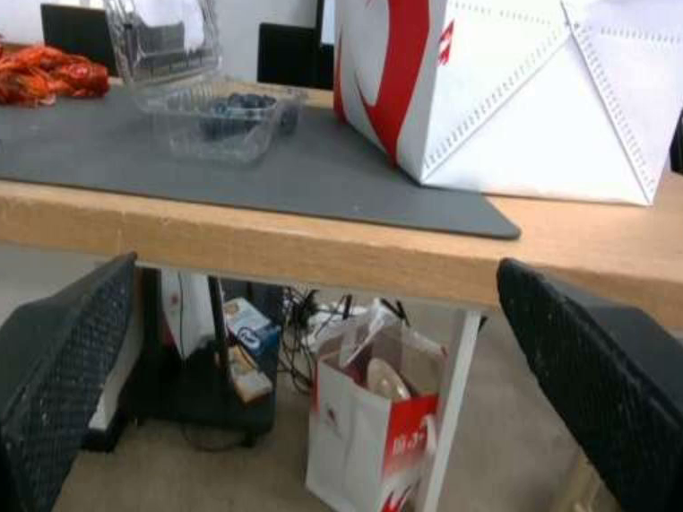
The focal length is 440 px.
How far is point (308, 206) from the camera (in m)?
0.269
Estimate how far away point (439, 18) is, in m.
0.299
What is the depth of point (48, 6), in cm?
69.0
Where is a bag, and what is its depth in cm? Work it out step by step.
Location: (371, 440)
Opposite edges: (310, 415), (434, 426)
Size in pixels = √((434 - 310)² + (426 - 415)²) = 124 px
Actual size ≈ 28.8 cm
Depth = focal length × actual size / size in pixels = 440 × 28.8 / 124 = 102.2 cm
